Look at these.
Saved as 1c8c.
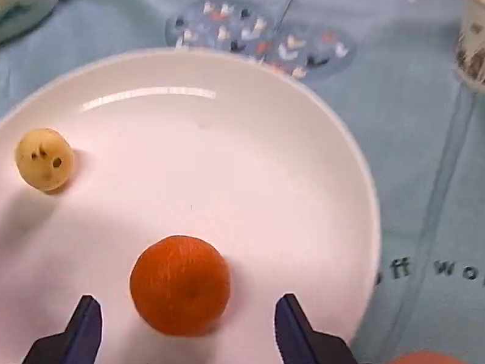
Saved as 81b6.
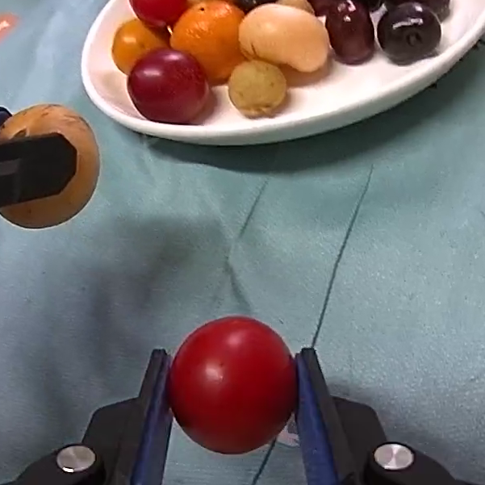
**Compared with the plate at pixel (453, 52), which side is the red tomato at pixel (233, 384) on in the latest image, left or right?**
left

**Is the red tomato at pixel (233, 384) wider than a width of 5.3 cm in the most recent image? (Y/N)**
N.

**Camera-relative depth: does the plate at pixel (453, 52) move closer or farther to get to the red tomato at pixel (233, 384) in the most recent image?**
closer

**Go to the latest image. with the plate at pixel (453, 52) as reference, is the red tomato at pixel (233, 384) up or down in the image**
down

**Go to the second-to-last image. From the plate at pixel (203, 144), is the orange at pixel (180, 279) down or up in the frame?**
down

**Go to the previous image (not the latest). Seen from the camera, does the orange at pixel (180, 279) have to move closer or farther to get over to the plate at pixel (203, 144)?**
farther

